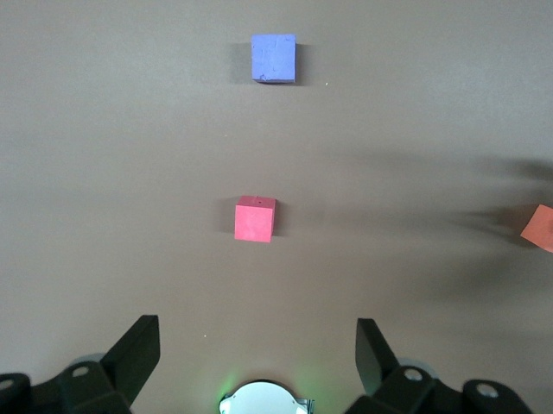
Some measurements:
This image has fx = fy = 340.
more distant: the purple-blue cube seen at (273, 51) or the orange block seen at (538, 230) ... The orange block.
